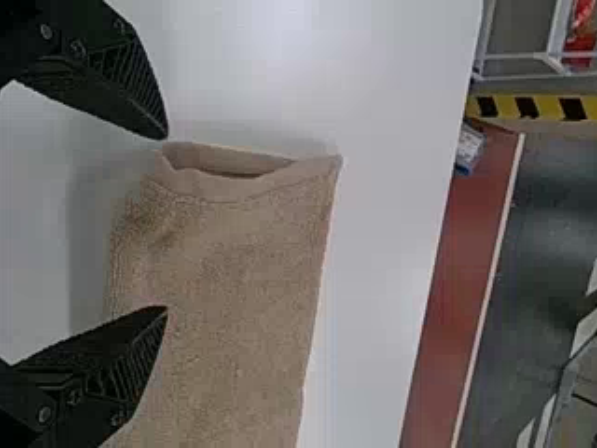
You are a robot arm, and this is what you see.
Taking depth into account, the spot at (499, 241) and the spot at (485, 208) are 1.4 feet apart.
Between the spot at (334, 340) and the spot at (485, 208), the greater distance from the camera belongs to the spot at (485, 208).
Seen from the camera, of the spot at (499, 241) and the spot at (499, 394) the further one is the spot at (499, 394).
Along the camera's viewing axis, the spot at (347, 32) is 1.0 feet out.
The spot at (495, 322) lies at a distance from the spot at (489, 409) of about 3.3 feet.
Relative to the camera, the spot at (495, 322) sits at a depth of 10.3 feet.
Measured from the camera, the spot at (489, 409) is 11.6 feet away.
